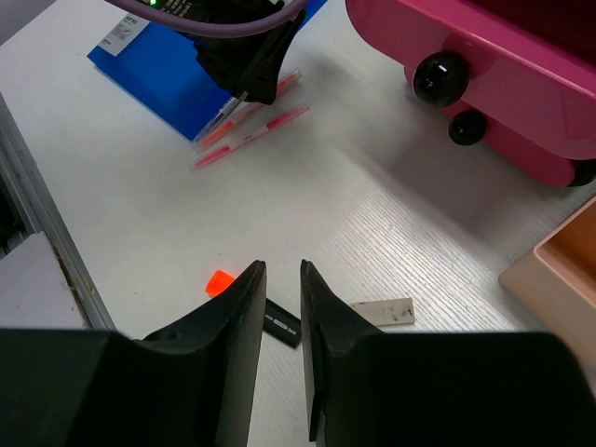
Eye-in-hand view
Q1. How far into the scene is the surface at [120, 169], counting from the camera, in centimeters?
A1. It's roughly 45.1 cm from the lens.

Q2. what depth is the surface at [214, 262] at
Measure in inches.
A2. About 14.8 in from the camera.

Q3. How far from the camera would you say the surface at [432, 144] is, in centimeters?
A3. Its depth is about 35.8 cm.

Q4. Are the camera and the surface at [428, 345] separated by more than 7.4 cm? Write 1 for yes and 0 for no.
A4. 0

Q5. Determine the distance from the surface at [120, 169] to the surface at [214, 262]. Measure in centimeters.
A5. Best guess: 18.9 cm.

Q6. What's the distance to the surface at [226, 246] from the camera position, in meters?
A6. Close to 0.378 m.

